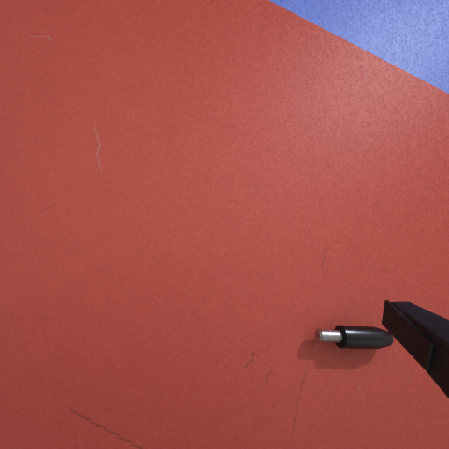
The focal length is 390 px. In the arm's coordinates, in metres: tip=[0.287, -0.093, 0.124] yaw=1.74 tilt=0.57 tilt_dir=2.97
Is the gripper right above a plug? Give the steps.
Plug: pixel (355, 337)
Spot straight below the gripper: (143, 316)
Gap right in the image ≈ 0.090 m
Gap up in the image ≈ -0.011 m
Image right, in the arm's axes = (cos(yaw), sin(yaw)) = (cos(1.74), sin(1.74)) = (-0.168, 0.986)
Image up, in the arm's axes = (-sin(yaw), cos(yaw)) = (-0.986, -0.168)
Move = gap right × image right + gap up × image up = 0.090 × (-0.168, 0.986) + (-0.011) × (-0.986, -0.168) = (-0.004, 0.091) m
Goal = tip + move = (0.287, -0.093) + (-0.004, 0.091) = (0.283, -0.002) m
Length of the move = √((-0.004)² + 0.091²) = 0.091 m
Lined up (within 0.02 m)? 0.091 ≥ 0.02, so no
